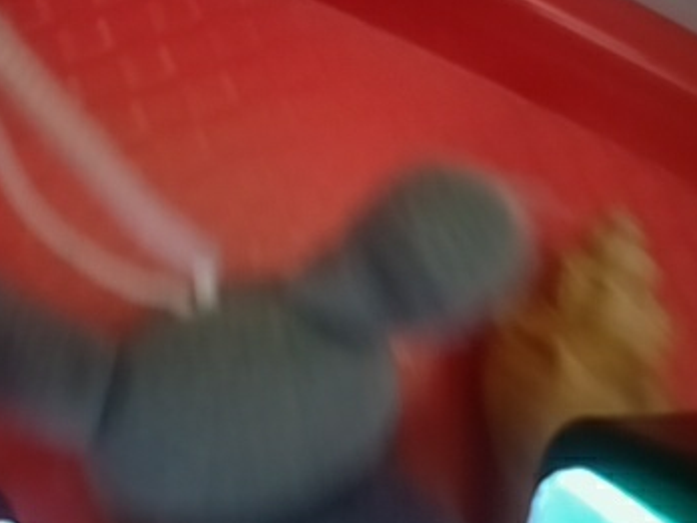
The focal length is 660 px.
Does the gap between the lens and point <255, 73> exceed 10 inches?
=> No.
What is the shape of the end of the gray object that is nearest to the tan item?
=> The end of the gray object is rounded.
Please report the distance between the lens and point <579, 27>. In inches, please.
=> About 4.6 inches.
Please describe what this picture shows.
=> The blurry picture shows a gray, soft-looking object with rounded parts and a pale loop attached, lying on a red surface beside a tan, ridged item resembling a shell, with a dark object bearing a bright teal area at the lower right.
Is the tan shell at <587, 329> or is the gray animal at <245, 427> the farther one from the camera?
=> The tan shell.
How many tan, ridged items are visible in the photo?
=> There is one tan, ridged item visible.
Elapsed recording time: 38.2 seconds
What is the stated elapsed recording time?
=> 38.2 seconds
